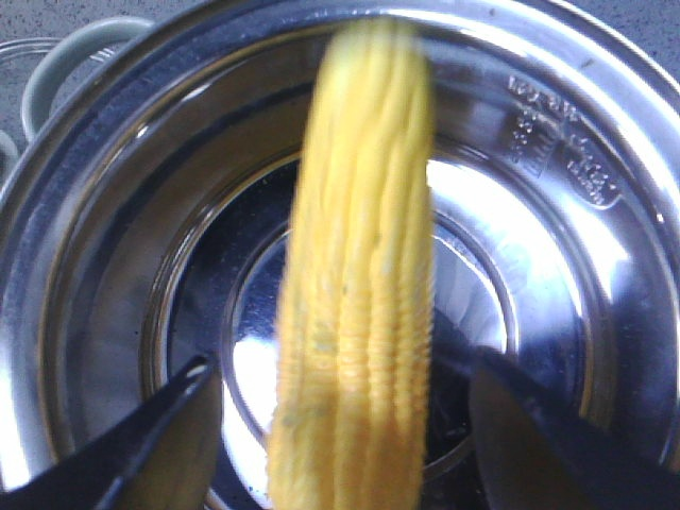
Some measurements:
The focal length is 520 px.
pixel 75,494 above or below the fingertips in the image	below
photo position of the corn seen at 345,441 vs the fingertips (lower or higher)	lower
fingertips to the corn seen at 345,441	1.9 cm
